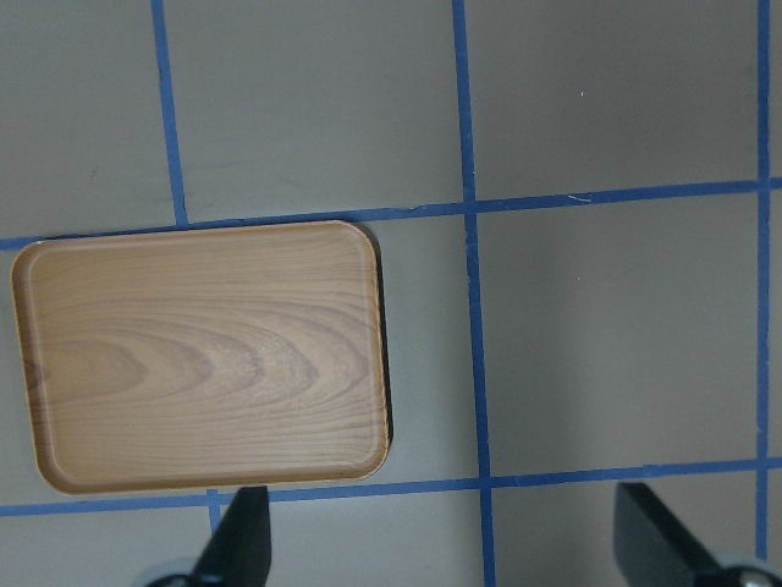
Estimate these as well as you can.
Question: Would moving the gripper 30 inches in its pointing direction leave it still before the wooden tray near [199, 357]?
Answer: No.

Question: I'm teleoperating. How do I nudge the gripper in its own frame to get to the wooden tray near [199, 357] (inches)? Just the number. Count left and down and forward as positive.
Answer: 7.3, 1.3, 13.0

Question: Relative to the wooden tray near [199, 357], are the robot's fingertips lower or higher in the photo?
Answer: Lower.

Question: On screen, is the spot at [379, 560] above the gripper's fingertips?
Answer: No.

